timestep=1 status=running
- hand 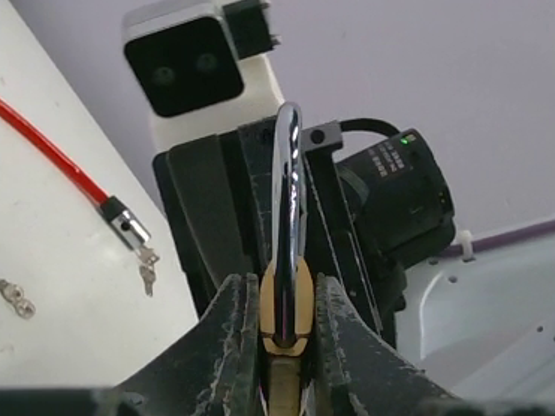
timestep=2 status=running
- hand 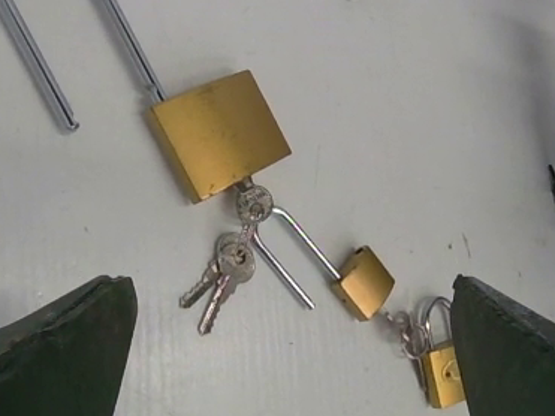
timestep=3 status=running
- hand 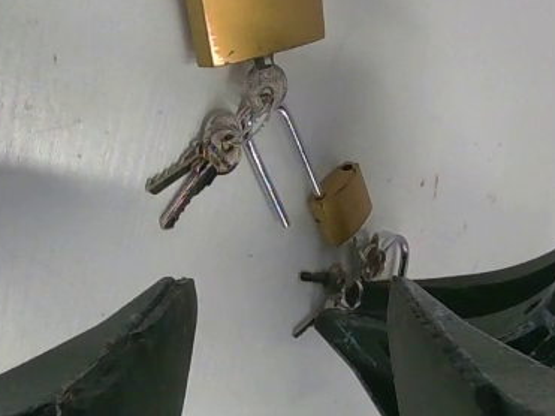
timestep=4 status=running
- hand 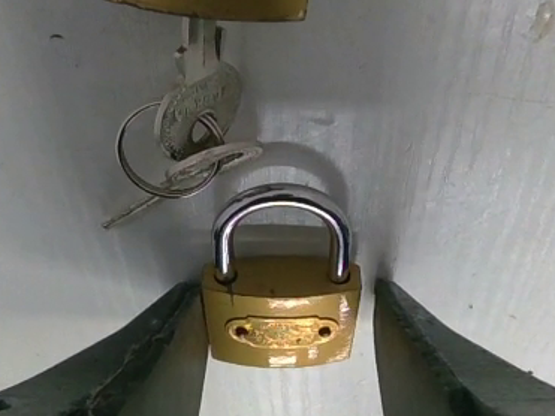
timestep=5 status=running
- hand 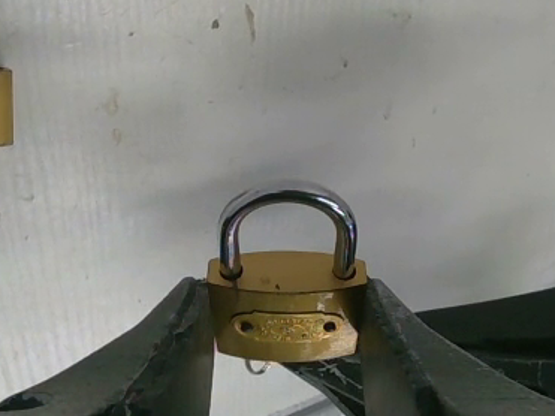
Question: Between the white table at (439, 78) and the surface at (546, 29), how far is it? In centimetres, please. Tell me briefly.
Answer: Best guess: 9.1cm.

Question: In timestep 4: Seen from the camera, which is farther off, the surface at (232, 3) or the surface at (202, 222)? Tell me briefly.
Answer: Probably the surface at (202, 222).

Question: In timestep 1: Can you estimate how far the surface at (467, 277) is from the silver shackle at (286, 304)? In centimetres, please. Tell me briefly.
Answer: Roughly 25.9cm in a straight line.

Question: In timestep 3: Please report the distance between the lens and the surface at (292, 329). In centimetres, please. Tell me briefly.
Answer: I'd estimate 26.8cm.

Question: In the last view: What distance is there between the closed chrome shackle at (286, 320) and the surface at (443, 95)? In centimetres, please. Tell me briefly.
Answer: About 23.3cm, straight-line.

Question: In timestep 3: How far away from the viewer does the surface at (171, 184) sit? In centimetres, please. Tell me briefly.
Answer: It's roughly 20.1cm from the lens.

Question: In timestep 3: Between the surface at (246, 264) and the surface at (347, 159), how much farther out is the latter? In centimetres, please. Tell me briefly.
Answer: Looks like 3.6cm.

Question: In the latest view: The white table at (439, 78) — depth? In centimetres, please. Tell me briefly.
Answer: Maybe 32.2cm.

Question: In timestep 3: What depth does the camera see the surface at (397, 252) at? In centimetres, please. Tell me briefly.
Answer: It's roughly 32.1cm from the lens.

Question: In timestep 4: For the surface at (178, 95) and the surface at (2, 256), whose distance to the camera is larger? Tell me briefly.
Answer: Looks like the surface at (2, 256).

